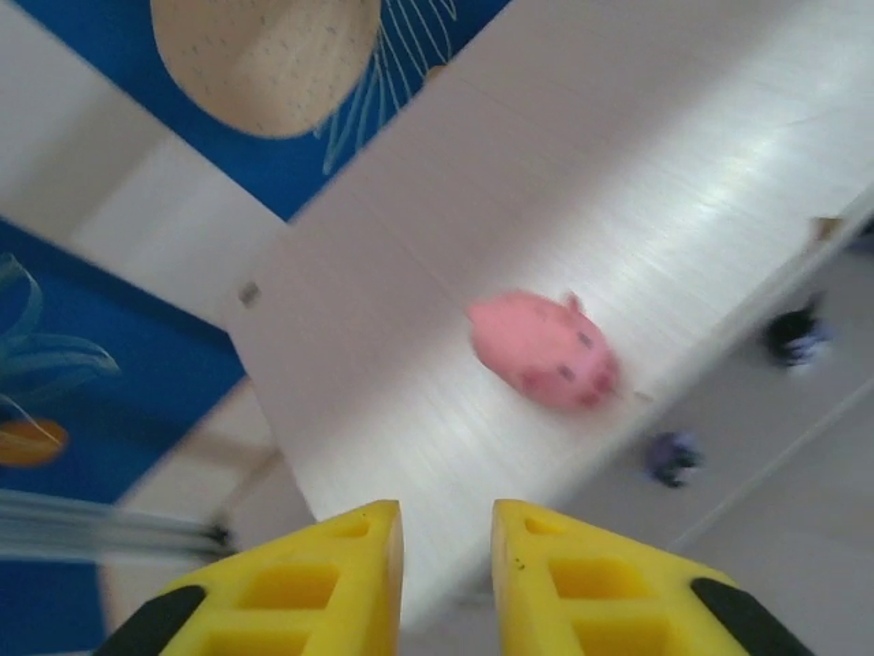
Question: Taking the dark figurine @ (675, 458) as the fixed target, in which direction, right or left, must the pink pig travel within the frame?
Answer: right

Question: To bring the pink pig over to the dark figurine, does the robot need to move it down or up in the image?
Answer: down

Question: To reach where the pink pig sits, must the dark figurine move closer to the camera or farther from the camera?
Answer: closer

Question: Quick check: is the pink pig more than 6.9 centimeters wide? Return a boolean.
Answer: false

